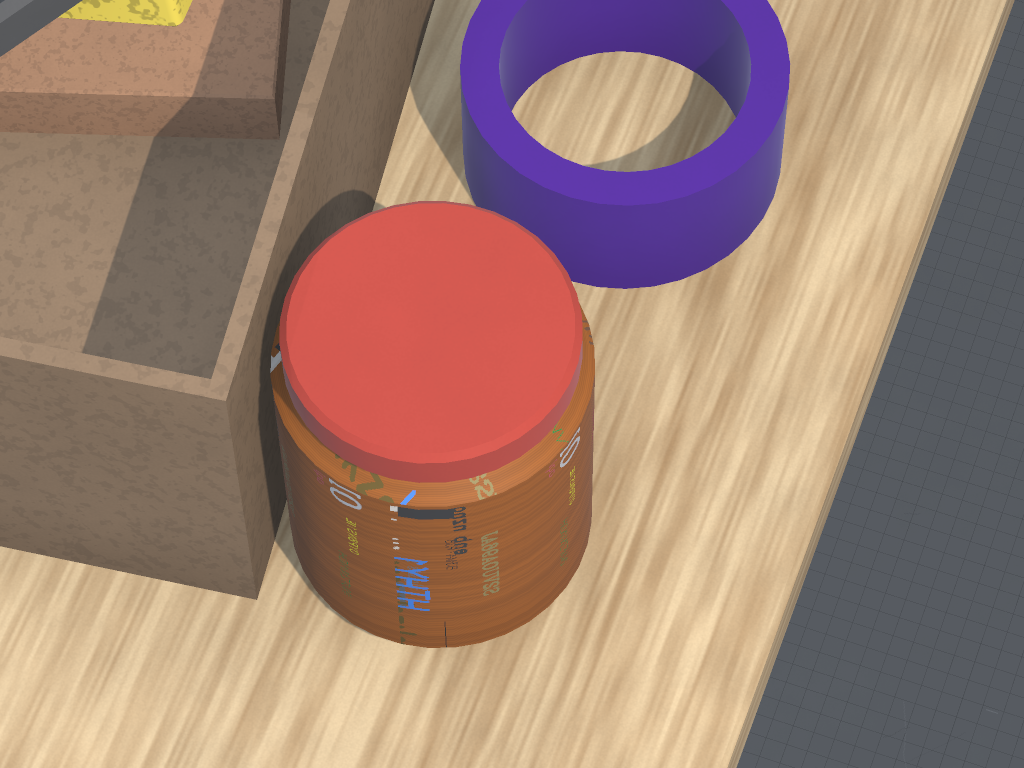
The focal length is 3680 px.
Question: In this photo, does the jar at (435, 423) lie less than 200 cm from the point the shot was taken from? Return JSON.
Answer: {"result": true}

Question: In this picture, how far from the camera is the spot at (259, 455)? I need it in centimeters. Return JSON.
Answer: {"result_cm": 103.4}

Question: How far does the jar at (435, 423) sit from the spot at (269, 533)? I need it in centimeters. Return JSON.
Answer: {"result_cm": 11.8}

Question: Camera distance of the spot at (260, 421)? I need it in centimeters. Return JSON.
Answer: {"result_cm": 102.5}

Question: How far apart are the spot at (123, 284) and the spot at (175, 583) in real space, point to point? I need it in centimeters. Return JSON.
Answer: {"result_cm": 10.2}

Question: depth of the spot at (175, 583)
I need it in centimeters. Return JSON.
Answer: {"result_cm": 107.8}

